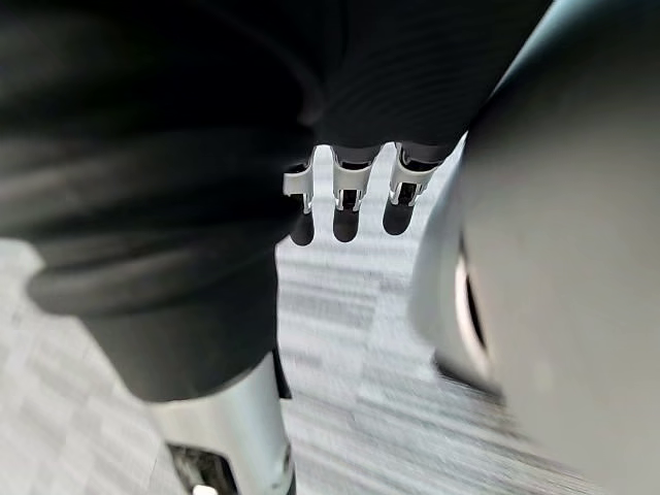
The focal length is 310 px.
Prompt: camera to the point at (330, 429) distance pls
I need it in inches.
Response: 22.1 inches or so.

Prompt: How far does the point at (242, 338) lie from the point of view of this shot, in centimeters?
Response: That's 6.4 centimeters.

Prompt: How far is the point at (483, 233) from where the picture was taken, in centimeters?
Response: Maybe 10.4 centimeters.

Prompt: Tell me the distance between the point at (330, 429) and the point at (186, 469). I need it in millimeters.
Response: I get 561 millimeters.

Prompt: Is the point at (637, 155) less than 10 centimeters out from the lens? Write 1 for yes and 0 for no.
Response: 1

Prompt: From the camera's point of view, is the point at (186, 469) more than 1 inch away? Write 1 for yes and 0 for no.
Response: 1

